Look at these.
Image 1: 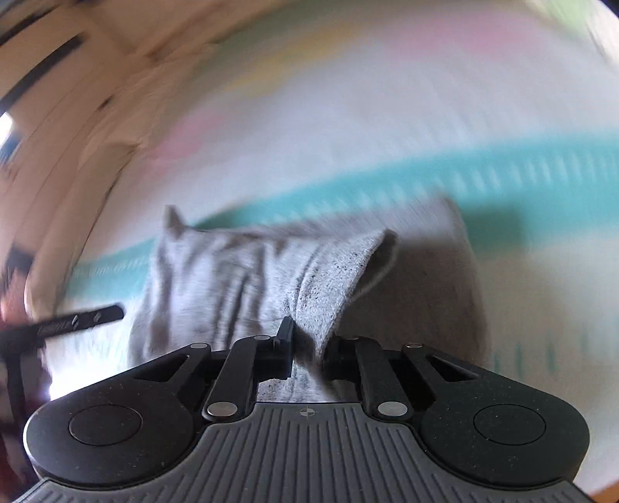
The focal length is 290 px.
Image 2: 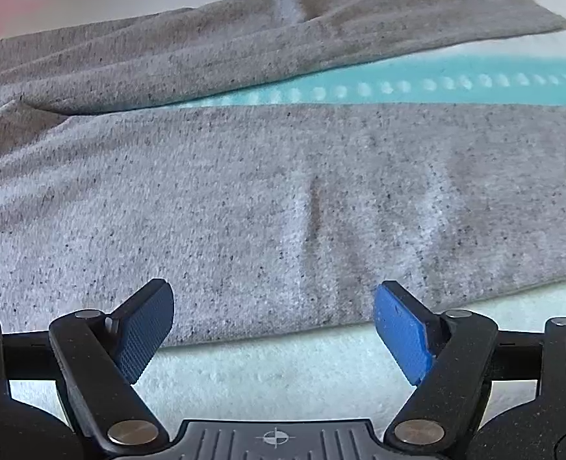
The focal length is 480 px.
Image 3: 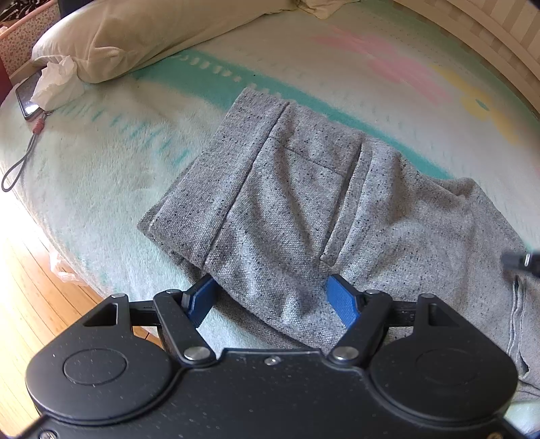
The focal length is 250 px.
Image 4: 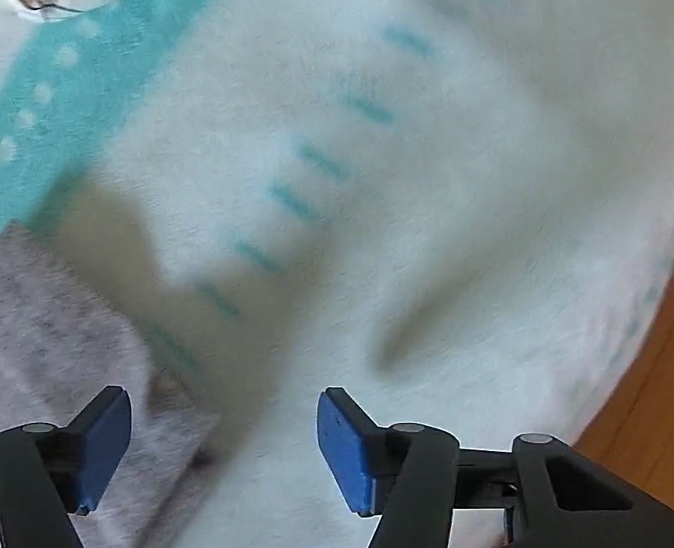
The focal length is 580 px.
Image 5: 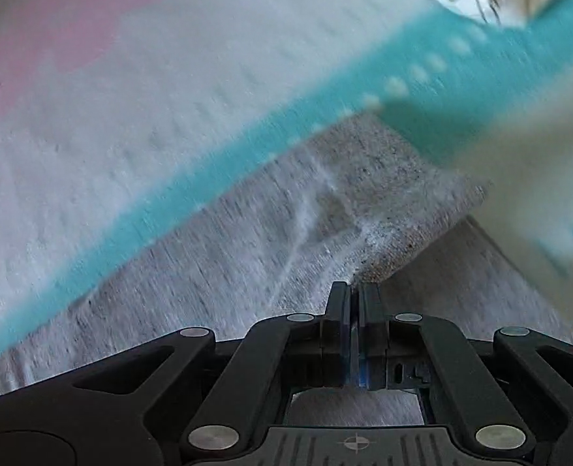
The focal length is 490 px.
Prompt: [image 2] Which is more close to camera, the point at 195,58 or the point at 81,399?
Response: the point at 81,399

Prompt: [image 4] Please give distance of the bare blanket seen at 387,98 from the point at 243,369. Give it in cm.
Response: approximately 10.9cm

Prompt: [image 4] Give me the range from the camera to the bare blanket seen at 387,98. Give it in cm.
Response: approximately 20.5cm

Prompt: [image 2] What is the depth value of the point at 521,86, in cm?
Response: approximately 29.6cm

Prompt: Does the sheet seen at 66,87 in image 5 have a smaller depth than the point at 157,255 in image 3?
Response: no

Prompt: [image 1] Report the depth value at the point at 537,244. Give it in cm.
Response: approximately 19.0cm

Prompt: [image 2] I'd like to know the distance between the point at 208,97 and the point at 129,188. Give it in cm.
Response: approximately 9.6cm

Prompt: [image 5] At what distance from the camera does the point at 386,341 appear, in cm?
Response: approximately 10.0cm

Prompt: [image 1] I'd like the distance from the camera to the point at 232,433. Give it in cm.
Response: approximately 5.2cm

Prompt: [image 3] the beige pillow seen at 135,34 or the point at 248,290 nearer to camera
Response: the point at 248,290

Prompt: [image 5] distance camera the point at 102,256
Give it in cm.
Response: approximately 27.6cm

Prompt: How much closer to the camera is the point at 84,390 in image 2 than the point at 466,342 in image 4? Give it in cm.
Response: 10.7cm

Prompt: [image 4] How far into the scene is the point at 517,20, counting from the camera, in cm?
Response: approximately 19.8cm

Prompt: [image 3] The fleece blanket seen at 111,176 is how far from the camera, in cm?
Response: approximately 18.0cm

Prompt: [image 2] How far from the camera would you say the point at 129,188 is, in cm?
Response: approximately 24.3cm

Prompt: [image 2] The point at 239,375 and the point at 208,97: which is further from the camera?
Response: the point at 208,97

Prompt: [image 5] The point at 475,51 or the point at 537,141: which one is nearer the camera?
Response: the point at 537,141

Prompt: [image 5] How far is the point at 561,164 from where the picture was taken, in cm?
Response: approximately 22.2cm

